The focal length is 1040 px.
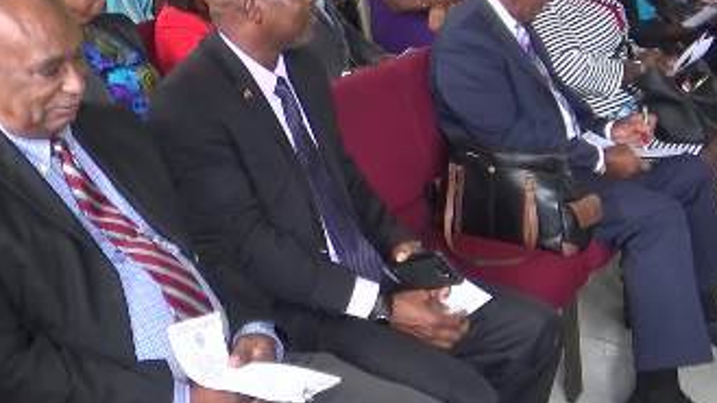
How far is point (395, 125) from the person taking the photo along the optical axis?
2.78 m

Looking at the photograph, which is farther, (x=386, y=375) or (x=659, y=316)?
(x=659, y=316)

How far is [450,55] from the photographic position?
2828 millimetres

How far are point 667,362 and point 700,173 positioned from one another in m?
0.70

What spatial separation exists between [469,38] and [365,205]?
656 millimetres

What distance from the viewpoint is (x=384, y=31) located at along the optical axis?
5047 mm

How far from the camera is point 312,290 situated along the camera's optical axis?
6.87 ft

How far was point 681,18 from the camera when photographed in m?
5.31

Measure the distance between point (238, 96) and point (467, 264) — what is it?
0.89 meters

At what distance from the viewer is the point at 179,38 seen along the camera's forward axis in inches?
129

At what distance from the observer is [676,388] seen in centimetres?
275

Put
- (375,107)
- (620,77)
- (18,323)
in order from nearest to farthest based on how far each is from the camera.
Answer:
(18,323)
(375,107)
(620,77)

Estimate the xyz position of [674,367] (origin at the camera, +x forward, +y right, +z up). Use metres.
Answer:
(2.73, 0.78, -0.41)

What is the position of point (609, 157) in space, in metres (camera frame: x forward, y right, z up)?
(2.96, 0.68, 0.12)

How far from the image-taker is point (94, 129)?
1826 mm

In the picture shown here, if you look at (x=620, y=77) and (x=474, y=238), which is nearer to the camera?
(x=474, y=238)

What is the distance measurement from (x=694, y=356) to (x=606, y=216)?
1.33 ft

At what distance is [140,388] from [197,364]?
104 millimetres

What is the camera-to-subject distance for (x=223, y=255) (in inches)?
82.3

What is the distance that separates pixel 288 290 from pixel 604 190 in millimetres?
1157

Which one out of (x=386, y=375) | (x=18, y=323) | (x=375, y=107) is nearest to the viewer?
(x=18, y=323)

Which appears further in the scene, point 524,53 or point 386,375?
point 524,53

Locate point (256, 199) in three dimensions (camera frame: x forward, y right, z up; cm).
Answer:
(213, -21, 0)
